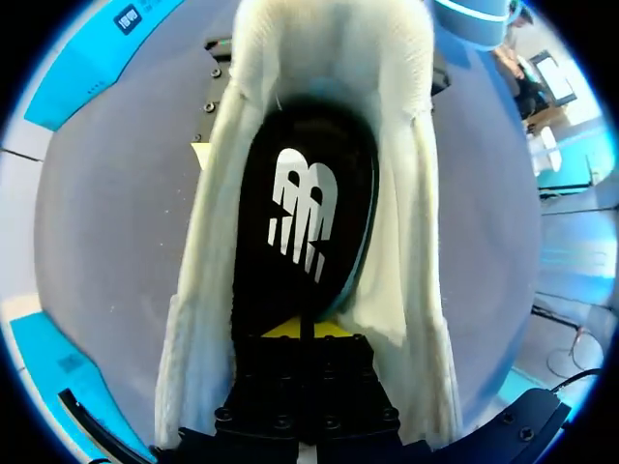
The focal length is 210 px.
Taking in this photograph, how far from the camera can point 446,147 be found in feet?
0.463

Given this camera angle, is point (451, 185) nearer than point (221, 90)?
No

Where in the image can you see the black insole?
[305,193]

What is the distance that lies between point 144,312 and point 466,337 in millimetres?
309

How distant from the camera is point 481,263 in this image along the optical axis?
0.143m

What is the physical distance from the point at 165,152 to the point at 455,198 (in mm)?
249

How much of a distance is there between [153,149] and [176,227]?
80 millimetres

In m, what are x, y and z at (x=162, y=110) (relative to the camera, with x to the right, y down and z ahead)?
(-0.139, -0.120, 0.130)

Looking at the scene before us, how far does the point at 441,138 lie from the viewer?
0.141 meters

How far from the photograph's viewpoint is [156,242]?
5.14 inches

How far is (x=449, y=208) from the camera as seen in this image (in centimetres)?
14.1

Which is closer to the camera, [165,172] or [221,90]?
[221,90]

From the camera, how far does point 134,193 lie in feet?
0.423

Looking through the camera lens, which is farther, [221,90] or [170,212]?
[170,212]

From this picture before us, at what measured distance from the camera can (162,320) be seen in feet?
0.427

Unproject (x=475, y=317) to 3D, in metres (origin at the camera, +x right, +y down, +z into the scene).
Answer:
(0.169, 0.082, 0.143)

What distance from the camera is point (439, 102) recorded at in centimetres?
14.1

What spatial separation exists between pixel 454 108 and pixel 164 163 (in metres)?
0.282
